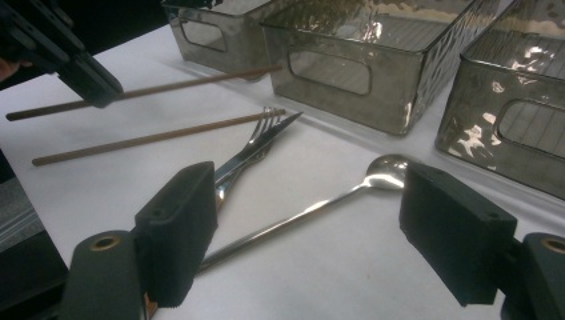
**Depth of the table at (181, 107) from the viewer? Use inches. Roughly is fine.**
Its depth is about 13 in.

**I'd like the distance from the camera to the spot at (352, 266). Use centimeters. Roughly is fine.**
17 cm, roughly.

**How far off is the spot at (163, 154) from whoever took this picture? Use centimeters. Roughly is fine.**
Approximately 27 cm.

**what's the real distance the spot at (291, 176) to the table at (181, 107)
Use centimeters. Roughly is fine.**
17 cm

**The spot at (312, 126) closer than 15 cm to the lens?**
no

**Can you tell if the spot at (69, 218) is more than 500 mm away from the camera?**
no

